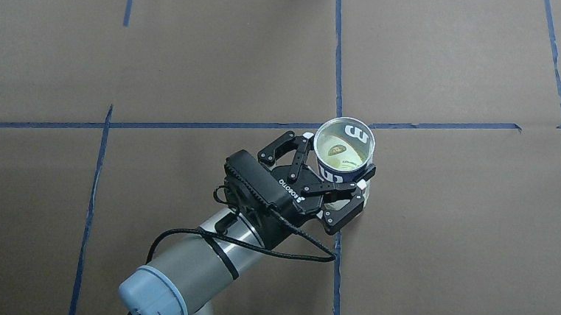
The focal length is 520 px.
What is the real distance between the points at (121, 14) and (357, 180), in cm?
63.7
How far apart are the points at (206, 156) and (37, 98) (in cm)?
32.8
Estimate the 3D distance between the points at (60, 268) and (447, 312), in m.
0.61
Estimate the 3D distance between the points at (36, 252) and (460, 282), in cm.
67.0
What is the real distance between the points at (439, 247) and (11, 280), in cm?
66.7
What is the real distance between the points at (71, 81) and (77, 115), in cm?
7.9
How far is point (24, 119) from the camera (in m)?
0.89
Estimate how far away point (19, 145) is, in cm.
87.9
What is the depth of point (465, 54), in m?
0.95
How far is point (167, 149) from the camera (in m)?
0.88
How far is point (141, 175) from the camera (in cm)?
86.1
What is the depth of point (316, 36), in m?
0.97
